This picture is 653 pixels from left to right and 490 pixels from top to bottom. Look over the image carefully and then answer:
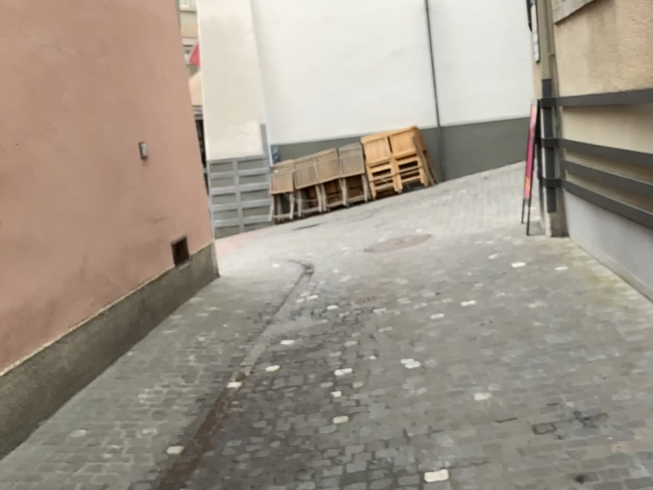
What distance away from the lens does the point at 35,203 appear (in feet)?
16.5

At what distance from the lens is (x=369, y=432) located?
403 cm

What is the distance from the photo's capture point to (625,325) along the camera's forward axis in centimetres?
485

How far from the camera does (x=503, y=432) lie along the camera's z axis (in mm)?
3736

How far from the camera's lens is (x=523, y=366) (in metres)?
4.50

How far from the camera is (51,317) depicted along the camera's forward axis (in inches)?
198

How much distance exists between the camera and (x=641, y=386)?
3899 mm

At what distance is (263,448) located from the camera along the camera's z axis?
4.07 metres

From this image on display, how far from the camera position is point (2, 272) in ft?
15.0
